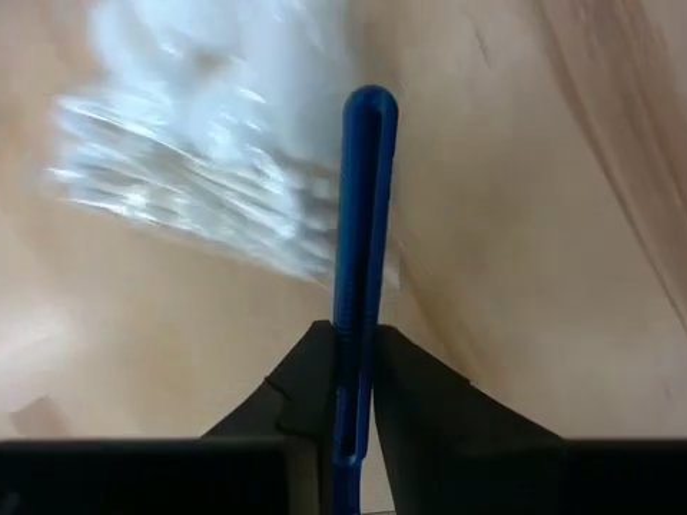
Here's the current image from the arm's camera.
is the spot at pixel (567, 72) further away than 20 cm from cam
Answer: No.
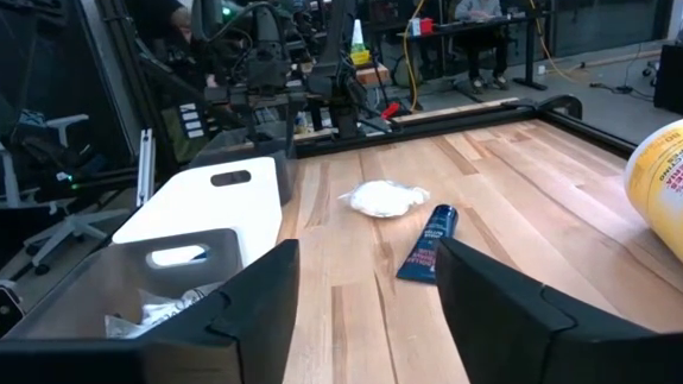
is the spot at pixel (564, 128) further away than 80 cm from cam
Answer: No.
